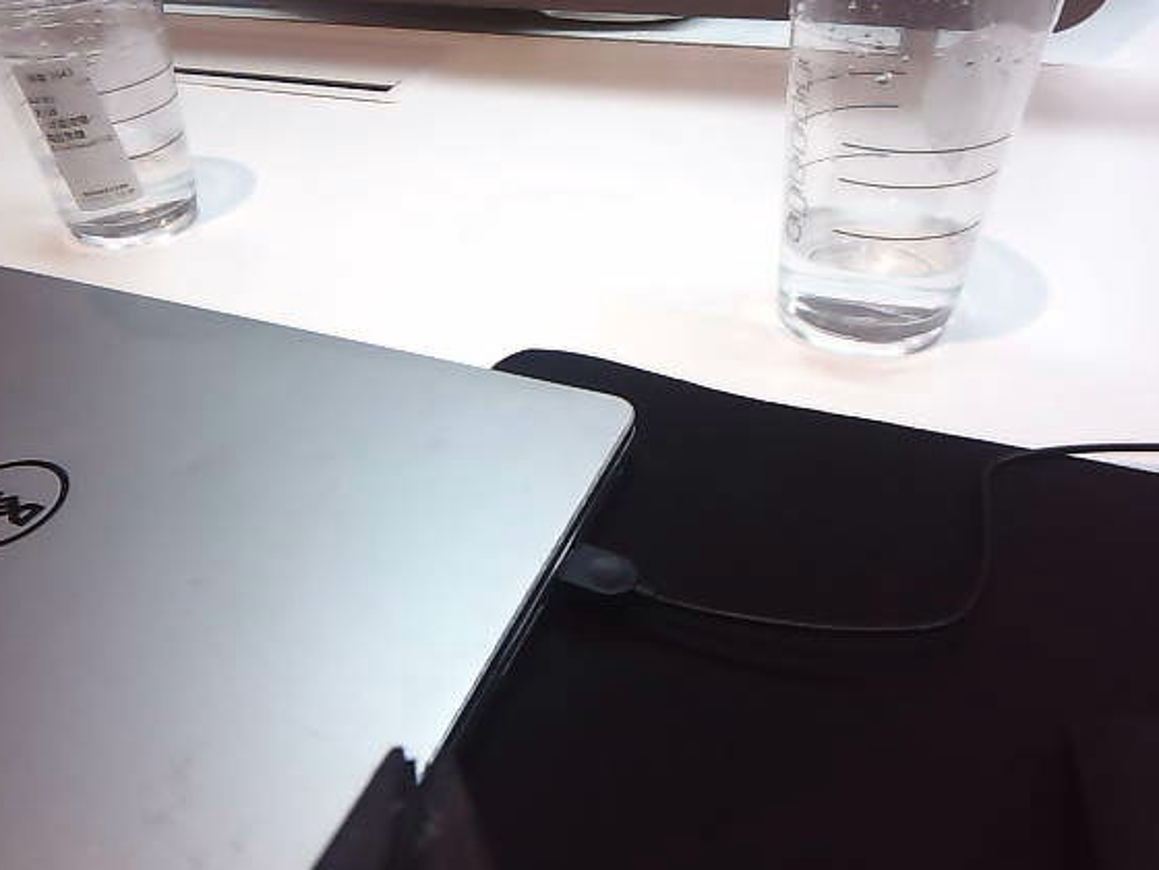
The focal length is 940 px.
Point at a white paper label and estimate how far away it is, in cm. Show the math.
Pixel: (61, 96)
Endpoints: (45, 63), (112, 203)
Span in pixels = √((112 − 45)² + (203 − 63)²) = 155 px
Real span ≈ 6.7 cm
Distance from the camera = focal length × real span / span in pixels = 940 × 6.7 / 155 = 40.6 cm
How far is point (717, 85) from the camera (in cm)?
60.6
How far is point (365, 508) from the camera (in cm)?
27.0
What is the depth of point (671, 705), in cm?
23.2
